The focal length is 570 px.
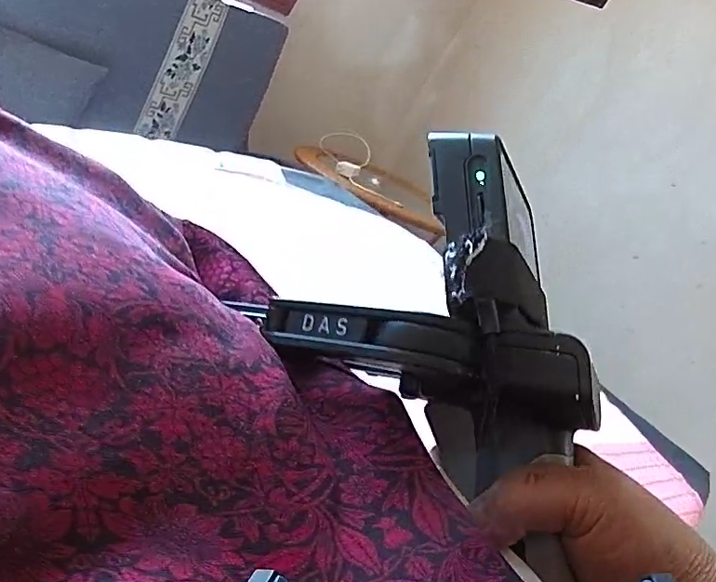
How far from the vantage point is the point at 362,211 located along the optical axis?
84.2 centimetres

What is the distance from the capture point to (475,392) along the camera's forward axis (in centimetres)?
20.4

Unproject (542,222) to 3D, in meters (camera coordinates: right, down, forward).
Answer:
(0.540, -0.219, 1.667)

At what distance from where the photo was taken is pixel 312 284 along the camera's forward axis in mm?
533

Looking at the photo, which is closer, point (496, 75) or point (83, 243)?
point (83, 243)

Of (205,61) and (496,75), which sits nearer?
(205,61)

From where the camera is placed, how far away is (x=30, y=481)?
118mm

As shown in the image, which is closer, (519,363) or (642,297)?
(519,363)

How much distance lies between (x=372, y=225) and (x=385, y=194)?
2.375 feet

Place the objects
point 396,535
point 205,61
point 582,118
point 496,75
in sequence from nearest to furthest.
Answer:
point 396,535, point 205,61, point 582,118, point 496,75

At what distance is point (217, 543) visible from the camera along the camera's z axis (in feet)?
0.460

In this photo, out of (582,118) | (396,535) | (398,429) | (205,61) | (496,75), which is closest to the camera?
(396,535)

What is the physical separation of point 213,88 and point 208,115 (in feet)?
0.236

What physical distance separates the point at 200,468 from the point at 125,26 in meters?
1.352

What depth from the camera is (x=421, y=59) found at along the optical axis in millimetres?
1972

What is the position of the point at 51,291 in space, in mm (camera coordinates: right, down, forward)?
(-90, -5, 154)

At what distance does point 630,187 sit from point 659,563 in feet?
4.947

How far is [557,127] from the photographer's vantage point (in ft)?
5.457

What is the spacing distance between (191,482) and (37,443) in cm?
4.5

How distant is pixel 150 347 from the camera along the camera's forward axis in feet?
0.552

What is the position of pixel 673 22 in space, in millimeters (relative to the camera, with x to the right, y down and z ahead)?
(868, -867, 1416)

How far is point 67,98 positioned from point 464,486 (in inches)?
49.08

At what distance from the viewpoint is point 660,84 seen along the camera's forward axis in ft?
4.711
